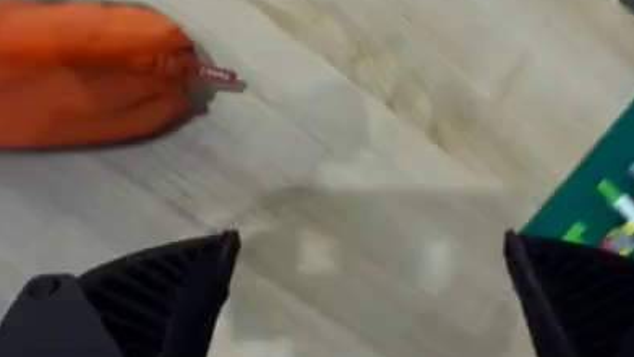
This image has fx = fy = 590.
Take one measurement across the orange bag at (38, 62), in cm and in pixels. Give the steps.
Real size: about 8.1 cm
Endpoints: (38, 0), (38, 148)
Size in the image = 148 - 0 = 148 px
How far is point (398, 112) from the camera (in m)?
0.40
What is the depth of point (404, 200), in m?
0.40
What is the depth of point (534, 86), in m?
0.42
